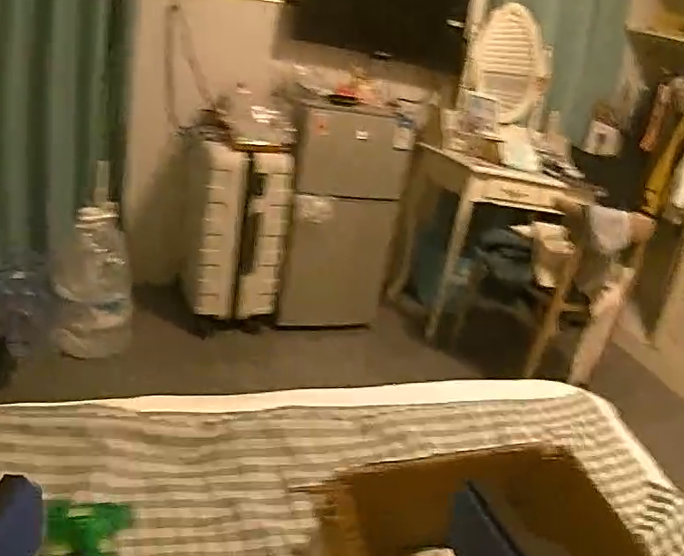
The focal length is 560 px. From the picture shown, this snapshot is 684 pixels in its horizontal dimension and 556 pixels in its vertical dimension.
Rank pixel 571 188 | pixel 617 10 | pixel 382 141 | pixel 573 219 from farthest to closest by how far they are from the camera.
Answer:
pixel 617 10 > pixel 571 188 > pixel 382 141 > pixel 573 219

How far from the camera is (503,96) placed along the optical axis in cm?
220.3

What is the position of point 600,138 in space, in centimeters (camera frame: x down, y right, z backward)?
(-69.0, 127.6, -247.3)

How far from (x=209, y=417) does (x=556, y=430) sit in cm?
43.6

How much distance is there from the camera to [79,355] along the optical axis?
1.510 metres

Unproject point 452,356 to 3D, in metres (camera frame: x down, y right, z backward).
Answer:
(0.275, 0.404, -1.996)

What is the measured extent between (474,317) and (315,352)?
786 mm

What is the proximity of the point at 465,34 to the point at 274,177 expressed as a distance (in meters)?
1.056

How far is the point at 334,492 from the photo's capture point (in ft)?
1.078

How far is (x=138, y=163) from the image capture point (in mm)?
1872

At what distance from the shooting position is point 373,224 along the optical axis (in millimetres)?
1910

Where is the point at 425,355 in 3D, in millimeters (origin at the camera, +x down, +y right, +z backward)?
(270, 300, -1979)

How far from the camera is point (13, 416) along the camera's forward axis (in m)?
0.454

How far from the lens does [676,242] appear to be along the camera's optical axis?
229.4 centimetres

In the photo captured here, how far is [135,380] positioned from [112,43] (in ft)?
3.776

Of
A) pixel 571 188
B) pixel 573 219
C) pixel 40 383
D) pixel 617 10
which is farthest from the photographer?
pixel 617 10

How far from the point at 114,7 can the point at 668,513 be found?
1.983 metres

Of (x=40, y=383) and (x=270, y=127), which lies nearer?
(x=40, y=383)

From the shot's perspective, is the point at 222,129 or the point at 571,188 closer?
the point at 222,129

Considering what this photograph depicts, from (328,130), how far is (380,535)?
1.471 meters

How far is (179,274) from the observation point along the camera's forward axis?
6.808 feet

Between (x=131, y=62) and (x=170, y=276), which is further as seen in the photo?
(x=170, y=276)

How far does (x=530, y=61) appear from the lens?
2176 millimetres
